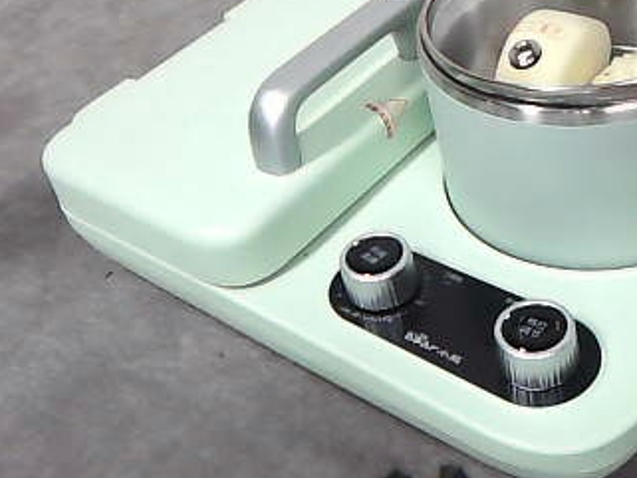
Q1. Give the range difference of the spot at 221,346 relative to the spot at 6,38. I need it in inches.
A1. -13.4

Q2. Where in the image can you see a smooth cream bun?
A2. 550,48

